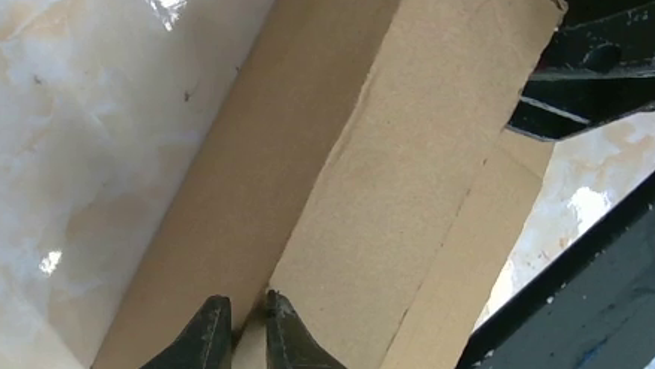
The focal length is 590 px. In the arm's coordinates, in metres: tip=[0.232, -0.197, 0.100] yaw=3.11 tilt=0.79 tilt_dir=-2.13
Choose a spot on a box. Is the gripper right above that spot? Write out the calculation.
Box: at (360, 183)
Where the gripper would land: (195, 276)
Gap right in the image ≈ 0.032 m
Gap up in the image ≈ 0.031 m
Image right, in the arm's axes = (cos(yaw), sin(yaw)) = (cos(3.11), sin(3.11)) = (-1.000, 0.032)
Image up, in the arm's axes = (-sin(yaw), cos(yaw)) = (-0.032, -1.000)
Move = gap right × image right + gap up × image up = 0.032 × (-1.000, 0.032) + 0.031 × (-0.032, -1.000) = (-0.033, -0.030) m
Goal = tip + move = (0.232, -0.197) + (-0.033, -0.030) = (0.199, -0.227) m
Distance to move = √((-0.033)² + (-0.030)²) = 0.045 m
Lined up (within 0.02 m)? 0.045 ≥ 0.02, so no
